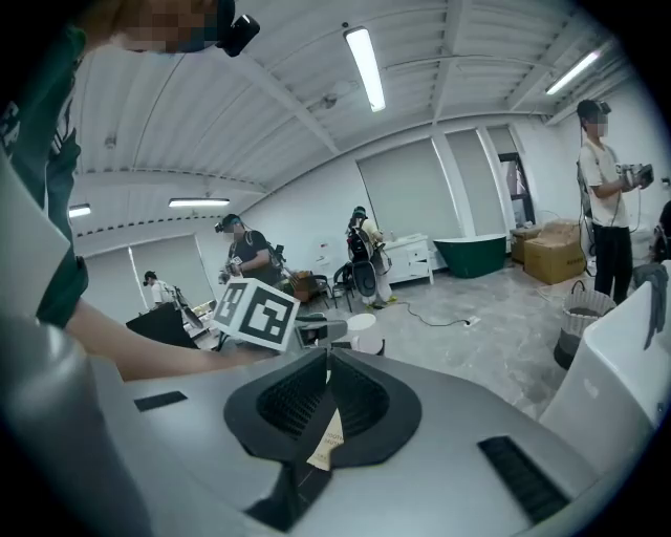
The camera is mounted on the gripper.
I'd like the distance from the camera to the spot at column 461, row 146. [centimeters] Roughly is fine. 203 cm
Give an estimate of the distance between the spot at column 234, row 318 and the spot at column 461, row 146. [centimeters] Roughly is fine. 392 cm
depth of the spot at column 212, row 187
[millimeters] 2170 mm
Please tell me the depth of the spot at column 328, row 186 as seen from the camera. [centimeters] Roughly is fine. 303 cm
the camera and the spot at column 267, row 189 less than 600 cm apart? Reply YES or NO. YES
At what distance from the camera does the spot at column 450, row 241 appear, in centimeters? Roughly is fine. 209 cm
